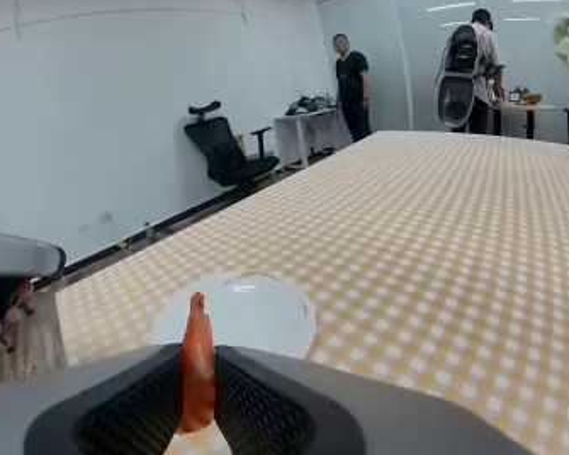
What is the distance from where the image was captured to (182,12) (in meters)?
1.918

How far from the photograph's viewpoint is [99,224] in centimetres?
179.1

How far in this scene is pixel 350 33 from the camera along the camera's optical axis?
315.2 centimetres

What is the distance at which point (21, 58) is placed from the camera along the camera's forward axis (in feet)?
3.269

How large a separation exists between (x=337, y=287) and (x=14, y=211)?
88.33 inches

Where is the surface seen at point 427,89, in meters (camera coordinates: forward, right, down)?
(2.982, 1.863, -1.646)

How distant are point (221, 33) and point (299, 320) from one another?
306.0 cm

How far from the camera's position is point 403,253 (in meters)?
0.322

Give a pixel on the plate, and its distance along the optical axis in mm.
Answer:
(235, 309), 250 mm

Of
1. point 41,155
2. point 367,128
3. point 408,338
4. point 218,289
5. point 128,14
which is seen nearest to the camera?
point 408,338

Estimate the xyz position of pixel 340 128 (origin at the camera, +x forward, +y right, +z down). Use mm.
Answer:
(3747, 865, -1428)

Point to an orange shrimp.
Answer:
(194,357)

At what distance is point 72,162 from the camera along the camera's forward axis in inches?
59.30

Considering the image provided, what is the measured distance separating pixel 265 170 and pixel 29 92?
2024mm

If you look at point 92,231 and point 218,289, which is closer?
point 218,289

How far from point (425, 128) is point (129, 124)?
3454 mm

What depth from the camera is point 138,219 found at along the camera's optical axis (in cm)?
206.9

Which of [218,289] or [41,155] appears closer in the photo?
[218,289]

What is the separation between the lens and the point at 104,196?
177.5 centimetres
